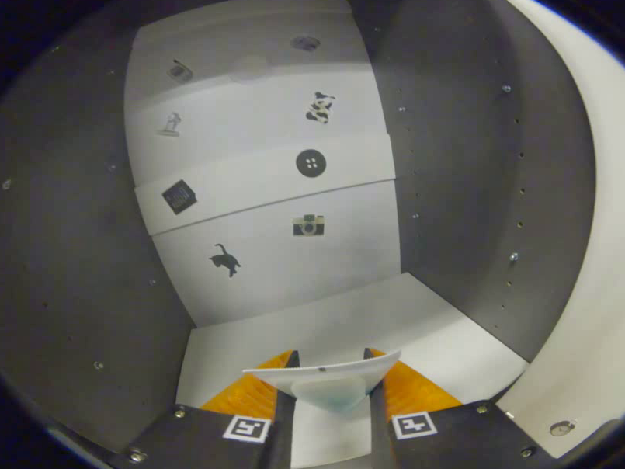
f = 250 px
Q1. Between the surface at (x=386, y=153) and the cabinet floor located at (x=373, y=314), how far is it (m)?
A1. 0.253

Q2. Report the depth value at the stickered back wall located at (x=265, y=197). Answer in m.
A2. 0.314

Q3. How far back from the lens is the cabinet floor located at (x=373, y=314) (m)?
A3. 0.295

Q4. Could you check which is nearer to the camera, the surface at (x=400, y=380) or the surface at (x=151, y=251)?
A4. surface at (x=400, y=380)

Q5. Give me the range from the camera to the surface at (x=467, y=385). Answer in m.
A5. 0.155

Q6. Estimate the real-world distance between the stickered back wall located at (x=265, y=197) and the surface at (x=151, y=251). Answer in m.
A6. 0.168

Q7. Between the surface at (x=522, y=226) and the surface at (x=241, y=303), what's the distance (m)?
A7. 0.354

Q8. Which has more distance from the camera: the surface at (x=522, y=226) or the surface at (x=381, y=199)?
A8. surface at (x=381, y=199)

